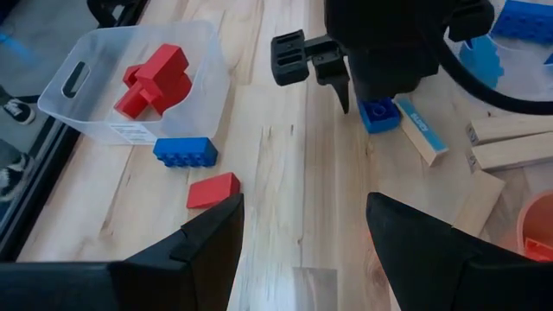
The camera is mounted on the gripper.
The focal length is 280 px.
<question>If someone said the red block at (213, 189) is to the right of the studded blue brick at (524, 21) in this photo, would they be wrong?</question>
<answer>yes</answer>
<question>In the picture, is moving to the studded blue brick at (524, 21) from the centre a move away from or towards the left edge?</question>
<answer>away from</answer>
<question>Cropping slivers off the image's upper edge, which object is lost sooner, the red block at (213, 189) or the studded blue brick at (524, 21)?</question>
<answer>the studded blue brick</answer>
